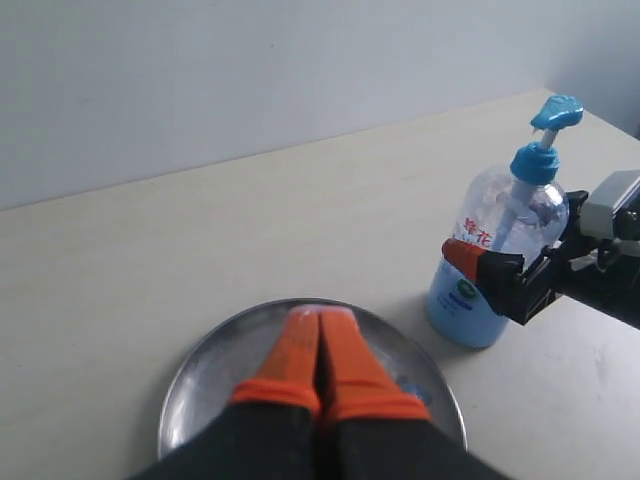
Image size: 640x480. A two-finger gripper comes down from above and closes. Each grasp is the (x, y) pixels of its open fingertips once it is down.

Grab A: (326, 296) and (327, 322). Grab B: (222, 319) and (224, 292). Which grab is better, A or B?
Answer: A

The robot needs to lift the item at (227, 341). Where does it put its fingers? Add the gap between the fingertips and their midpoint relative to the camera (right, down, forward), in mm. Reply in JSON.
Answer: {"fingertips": [[281, 289], [294, 336]], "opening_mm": 62, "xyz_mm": [-32, 99, 515]}

